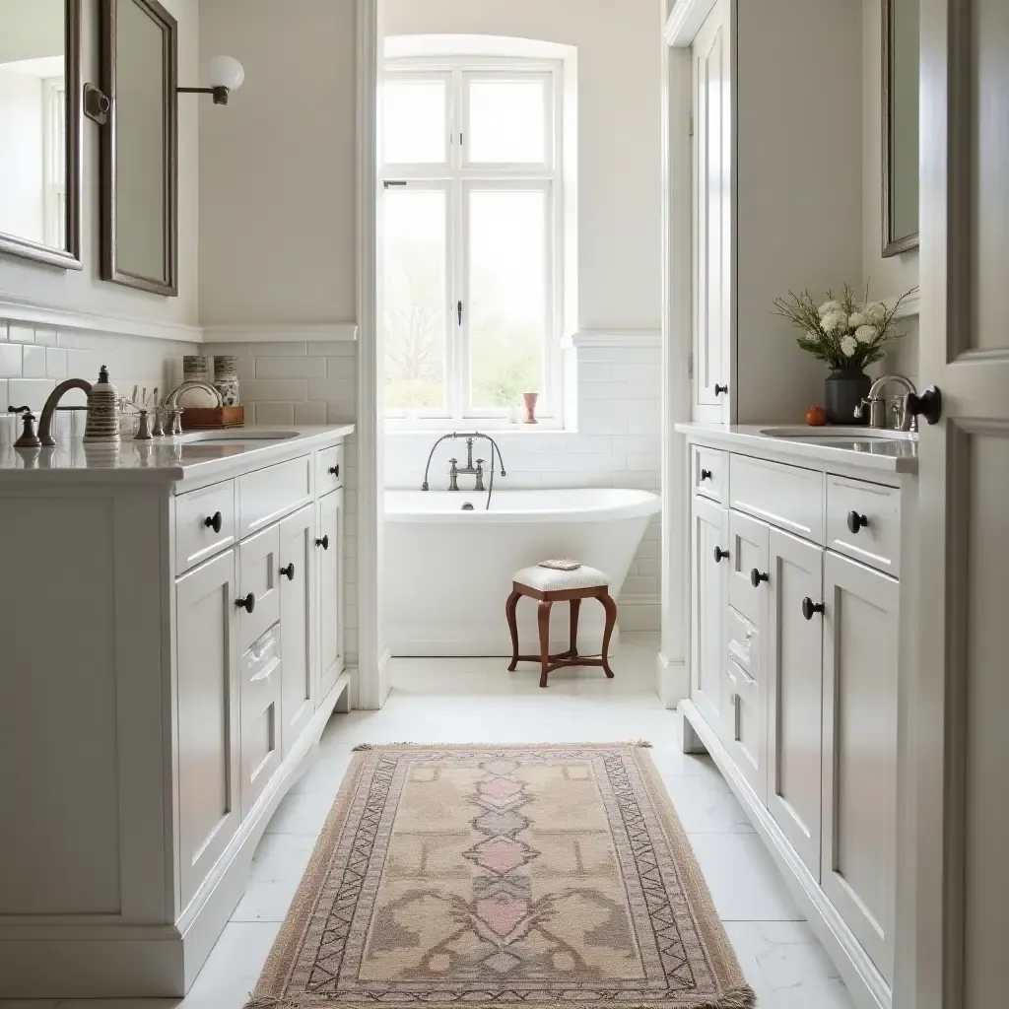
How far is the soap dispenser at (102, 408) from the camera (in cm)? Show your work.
Endpoints: (102, 365), (102, 442)
Actual size: about 17.4 cm
Apparent size = 442 - 365 = 77 px
Focal length: about 1070 px
Distance from the camera = focal length * actual size / apparent size = 1070 * 17.4 / 77 = 241.8 cm
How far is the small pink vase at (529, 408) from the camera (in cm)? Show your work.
Endpoints: (530, 391), (530, 424)
Actual size: about 16.4 cm
Apparent size = 424 - 391 = 33 px
Distance from the camera = focal length * actual size / apparent size = 1070 * 16.4 / 33 = 531.8 cm
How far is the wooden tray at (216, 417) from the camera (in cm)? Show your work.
Endpoints: (181, 419), (244, 416)
Actual size: about 21.0 cm
Apparent size = sqrt((244 - 181)^2 + (419 - 416)^2) = 63 px
Distance from the camera = focal length * actual size / apparent size = 1070 * 21.0 / 63 = 356.7 cm
